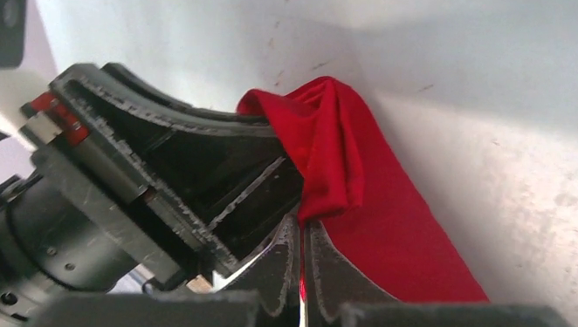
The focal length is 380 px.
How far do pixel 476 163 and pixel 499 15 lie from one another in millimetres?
60

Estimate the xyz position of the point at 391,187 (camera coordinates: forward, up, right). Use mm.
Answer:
(175, -12, 48)

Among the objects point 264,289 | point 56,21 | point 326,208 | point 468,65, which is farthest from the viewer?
point 56,21

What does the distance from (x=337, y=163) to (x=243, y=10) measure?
128 mm

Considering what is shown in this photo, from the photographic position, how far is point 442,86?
161 mm

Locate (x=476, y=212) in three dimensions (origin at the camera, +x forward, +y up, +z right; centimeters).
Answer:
(16.9, -2.3, 8.7)

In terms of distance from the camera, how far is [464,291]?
167 mm

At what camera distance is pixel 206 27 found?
0.249m

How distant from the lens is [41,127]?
0.129 m

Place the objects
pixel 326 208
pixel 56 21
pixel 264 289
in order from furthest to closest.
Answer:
1. pixel 56 21
2. pixel 326 208
3. pixel 264 289

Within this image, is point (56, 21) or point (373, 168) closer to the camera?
point (373, 168)

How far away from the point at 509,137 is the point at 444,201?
0.044m

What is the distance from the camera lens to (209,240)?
15.2 centimetres

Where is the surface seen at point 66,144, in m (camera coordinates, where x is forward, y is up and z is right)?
(0.137, 0.007, -0.079)

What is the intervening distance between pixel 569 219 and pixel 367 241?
0.268 ft

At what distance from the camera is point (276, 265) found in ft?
0.300

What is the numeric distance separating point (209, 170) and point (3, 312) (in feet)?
0.321

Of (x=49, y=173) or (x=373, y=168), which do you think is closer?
(x=49, y=173)

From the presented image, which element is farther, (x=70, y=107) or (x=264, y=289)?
(x=70, y=107)

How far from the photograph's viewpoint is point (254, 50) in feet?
0.746

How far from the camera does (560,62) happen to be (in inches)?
5.09

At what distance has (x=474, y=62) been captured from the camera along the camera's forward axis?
0.148 m

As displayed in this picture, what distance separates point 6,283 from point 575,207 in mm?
225
